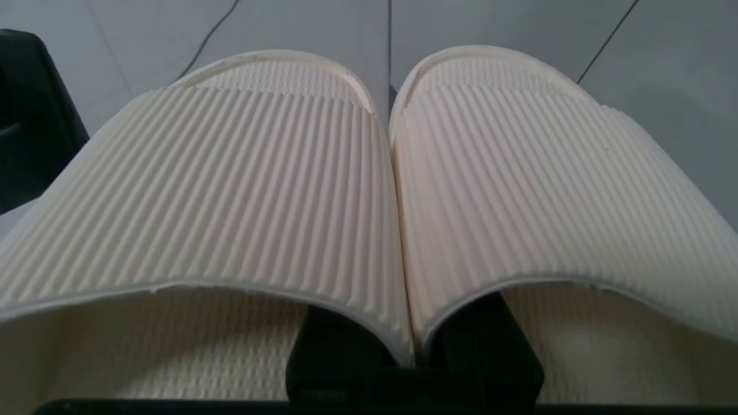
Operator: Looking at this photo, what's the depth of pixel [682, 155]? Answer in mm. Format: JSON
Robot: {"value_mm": 254}
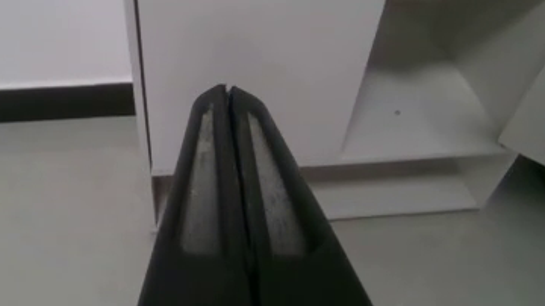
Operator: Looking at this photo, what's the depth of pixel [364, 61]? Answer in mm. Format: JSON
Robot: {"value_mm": 603}
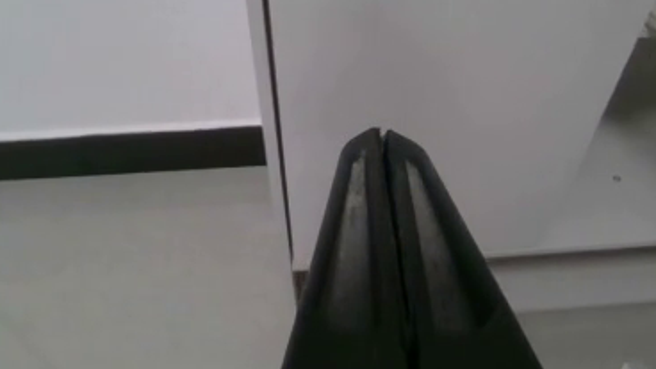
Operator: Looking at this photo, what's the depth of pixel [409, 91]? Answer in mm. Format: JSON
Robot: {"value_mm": 425}
